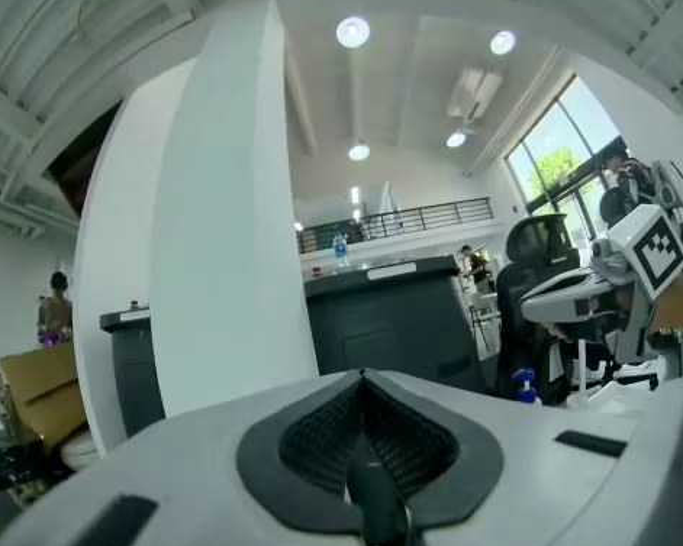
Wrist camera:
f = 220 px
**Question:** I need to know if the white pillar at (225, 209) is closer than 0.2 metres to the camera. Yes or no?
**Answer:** no

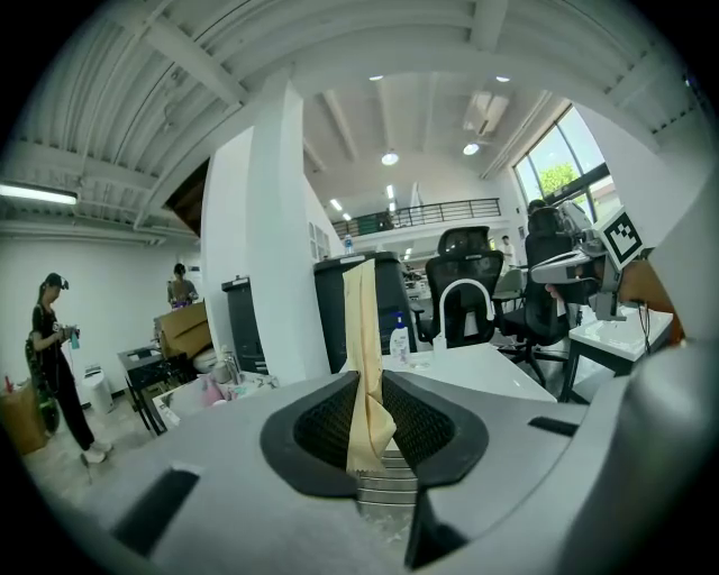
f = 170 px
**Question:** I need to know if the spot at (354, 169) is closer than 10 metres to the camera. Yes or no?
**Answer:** yes

